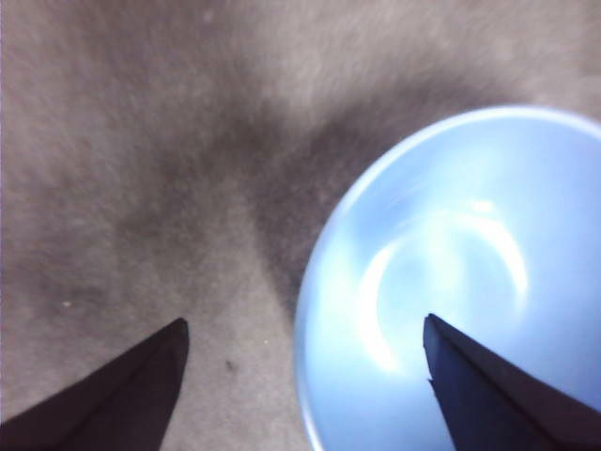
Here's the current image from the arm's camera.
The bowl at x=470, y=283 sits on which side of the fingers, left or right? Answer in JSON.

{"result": "right"}

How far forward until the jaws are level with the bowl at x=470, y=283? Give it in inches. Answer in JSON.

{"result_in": 1.8}

